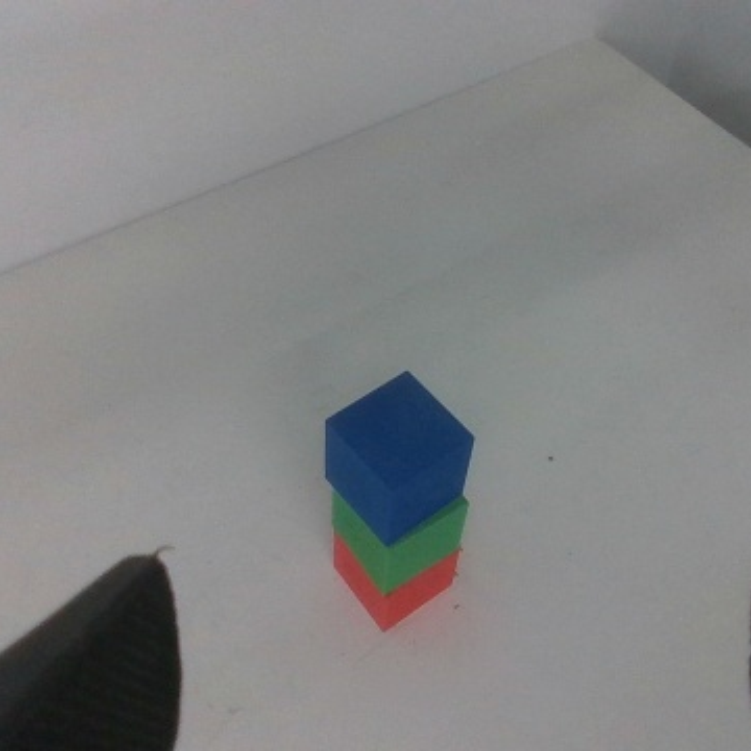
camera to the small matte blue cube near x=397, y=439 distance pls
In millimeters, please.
423mm
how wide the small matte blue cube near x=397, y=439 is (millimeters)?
65mm
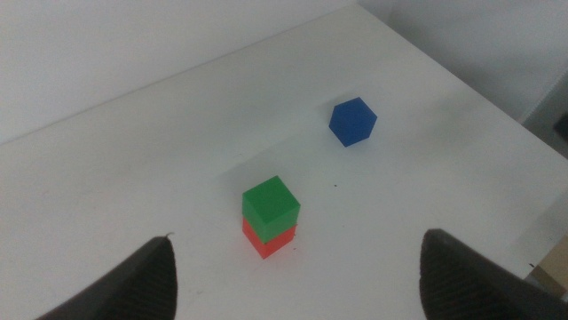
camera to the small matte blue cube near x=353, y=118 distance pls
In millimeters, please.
621mm
